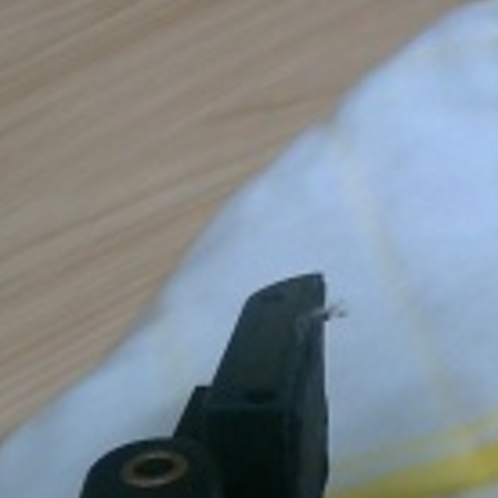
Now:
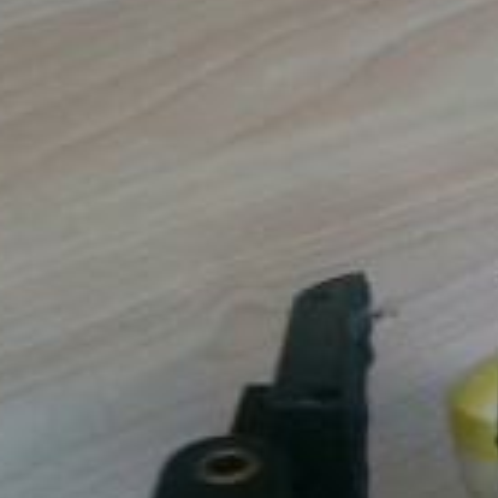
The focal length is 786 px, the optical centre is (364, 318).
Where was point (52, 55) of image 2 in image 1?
out of view
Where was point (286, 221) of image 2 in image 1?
out of view
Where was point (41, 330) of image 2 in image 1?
out of view
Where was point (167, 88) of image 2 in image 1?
out of view
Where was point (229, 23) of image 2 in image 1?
out of view
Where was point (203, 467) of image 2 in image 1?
on the gripper
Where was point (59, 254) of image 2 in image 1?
out of view
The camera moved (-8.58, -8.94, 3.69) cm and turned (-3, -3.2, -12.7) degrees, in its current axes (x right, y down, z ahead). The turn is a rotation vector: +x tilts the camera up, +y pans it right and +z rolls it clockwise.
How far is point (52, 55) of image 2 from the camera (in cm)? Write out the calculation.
Same point in image 1: out of view, so can't triangulate
Depth: about 19.7 cm
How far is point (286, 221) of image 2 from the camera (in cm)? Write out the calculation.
Same point in image 1: out of view, so can't triangulate
Depth: about 17.9 cm
